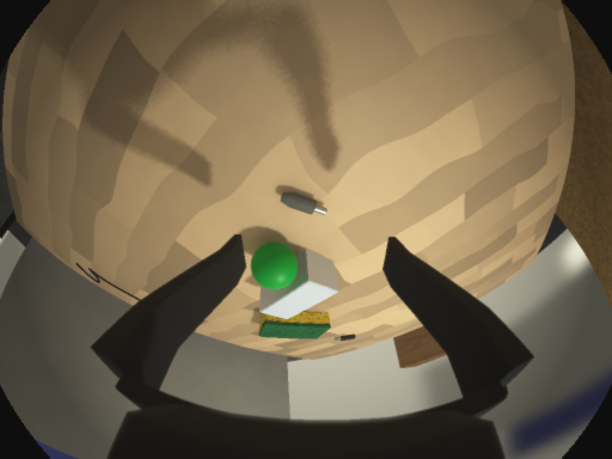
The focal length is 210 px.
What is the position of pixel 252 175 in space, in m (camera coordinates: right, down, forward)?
(-0.035, -0.036, 0.136)

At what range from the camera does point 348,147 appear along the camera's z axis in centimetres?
12.7

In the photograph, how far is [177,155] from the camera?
11.9cm

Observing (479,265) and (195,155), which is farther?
(479,265)

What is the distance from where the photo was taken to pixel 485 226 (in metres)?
0.19

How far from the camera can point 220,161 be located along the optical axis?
12.7 centimetres

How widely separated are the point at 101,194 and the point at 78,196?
0.04 metres

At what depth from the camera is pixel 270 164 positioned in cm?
13.2

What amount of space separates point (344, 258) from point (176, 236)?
0.16 m

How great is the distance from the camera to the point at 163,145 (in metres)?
0.11

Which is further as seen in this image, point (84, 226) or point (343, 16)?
point (84, 226)

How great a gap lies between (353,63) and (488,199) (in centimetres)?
18.8

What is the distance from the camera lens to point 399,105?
4.18 inches

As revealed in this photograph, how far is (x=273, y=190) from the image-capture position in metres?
0.15

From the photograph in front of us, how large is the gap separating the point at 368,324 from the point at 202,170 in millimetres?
384

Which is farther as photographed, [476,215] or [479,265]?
[479,265]

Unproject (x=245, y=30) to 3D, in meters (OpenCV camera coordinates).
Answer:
(-0.031, -0.101, 0.072)
